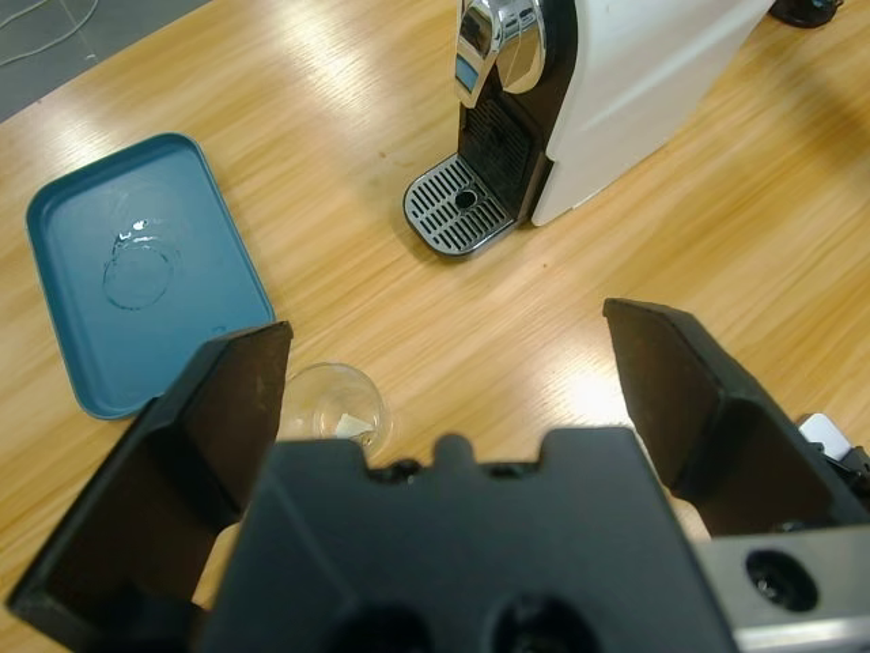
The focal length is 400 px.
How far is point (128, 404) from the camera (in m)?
0.335
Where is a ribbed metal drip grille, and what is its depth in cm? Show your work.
Pixel: (451, 230)
Endpoints: (423, 176), (481, 244)
Apparent size = √((481 - 423)² + (244 - 176)²) = 89 px
True size ≈ 8.1 cm
Distance = focal length · true size / apparent size = 400 · 8.1 / 89 = 36.4 cm
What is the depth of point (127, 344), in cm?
34.5
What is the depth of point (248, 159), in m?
0.384
